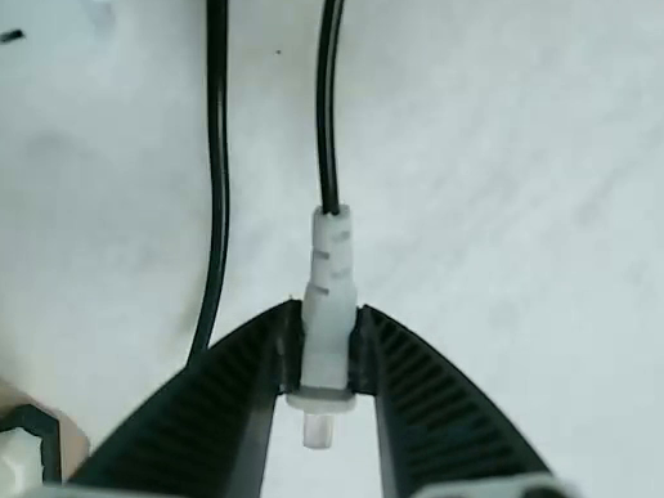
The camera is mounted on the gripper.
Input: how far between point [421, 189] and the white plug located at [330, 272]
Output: Somewhere around 0.053 metres.
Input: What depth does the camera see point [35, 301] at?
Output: Approximately 0.192 metres.
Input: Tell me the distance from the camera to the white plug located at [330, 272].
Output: It's about 0.129 metres away.
